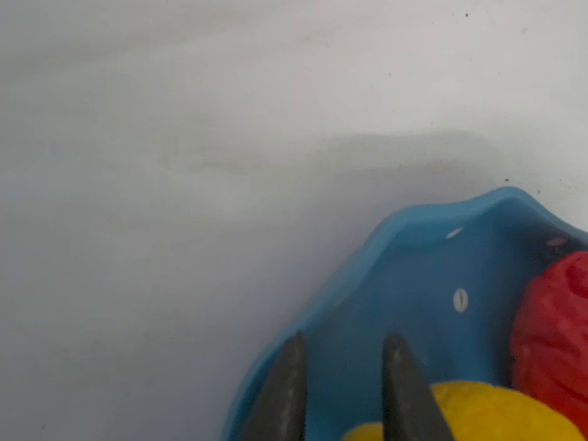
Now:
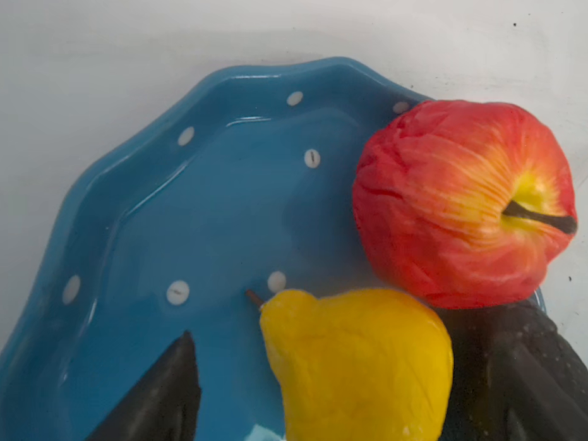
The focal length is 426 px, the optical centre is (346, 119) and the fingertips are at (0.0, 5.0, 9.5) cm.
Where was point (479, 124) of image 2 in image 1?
out of view
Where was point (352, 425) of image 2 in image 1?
out of view
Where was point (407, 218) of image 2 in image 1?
out of view
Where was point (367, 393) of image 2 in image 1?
out of view
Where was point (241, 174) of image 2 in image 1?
[393, 325]
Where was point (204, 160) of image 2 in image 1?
[359, 312]
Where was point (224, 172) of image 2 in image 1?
[377, 324]
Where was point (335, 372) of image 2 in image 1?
out of view
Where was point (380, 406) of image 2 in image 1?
out of view
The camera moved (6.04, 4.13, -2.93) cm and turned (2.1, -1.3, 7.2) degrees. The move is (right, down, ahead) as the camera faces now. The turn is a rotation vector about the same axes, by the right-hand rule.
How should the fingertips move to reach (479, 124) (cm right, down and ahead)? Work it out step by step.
Same point in image 1: out of view, so can't triangulate
Estimated depth ≈ 12.6 cm
Right of the camera = (x - centre x) × depth / focal length = (479 - 346) × 12.6 / 426 = 3.9 cm
Down from the camera = (y - centre y) × depth / focal length = (124 - 119) × 12.6 / 426 = 0.1 cm
Offset = (right, down, depth) - fingertips = (3.9, 0.1, 12.6) - (0.0, 5.0, 9.5) = (3.9, -4.9, 3.1) cm
Between the fingers? no
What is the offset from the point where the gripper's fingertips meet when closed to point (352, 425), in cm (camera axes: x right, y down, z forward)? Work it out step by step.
Same point in image 1: out of view, so can't triangulate
Estimated depth ≈ 10.4 cm
Right of the camera ≈ 0.1 cm
Down from the camera ≈ 7.0 cm
Offset = (right, down, depth) - fingertips = (0.1, 7.0, 10.4) - (0.0, 5.0, 9.5) = (0.1, 2.0, 0.9) cm
Between the fingers? no
